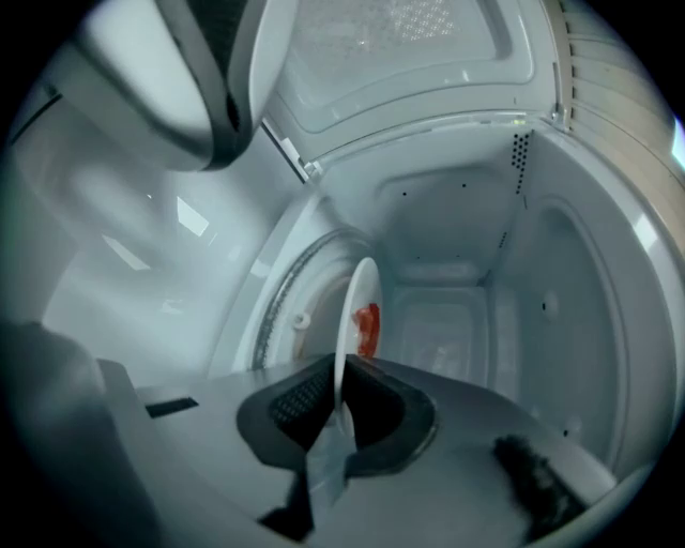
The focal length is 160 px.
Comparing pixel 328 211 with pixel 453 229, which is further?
pixel 453 229

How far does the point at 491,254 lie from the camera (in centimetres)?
16.7

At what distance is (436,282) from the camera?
0.858 ft

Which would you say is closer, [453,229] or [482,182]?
[482,182]

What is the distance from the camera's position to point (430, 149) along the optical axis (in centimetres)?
9.9

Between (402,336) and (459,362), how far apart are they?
0.099m

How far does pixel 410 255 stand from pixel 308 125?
21.0 centimetres

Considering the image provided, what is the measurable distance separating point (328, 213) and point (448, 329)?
0.249 meters

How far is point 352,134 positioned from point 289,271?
125mm

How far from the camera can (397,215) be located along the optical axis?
0.583ft

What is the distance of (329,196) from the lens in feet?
0.455

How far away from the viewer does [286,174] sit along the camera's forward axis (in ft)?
0.499

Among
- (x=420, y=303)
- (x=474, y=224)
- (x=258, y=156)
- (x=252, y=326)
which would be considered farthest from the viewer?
(x=420, y=303)

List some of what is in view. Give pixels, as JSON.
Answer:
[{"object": "white plate", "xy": [350, 323]}, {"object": "glass turntable", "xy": [280, 310]}]

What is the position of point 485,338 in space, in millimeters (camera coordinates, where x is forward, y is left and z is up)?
(186, -209, -98)

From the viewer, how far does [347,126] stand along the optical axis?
0.109 meters

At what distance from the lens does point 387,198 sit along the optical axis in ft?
0.524

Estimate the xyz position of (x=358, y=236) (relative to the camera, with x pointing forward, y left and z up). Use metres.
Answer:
(0.179, -0.015, 0.041)
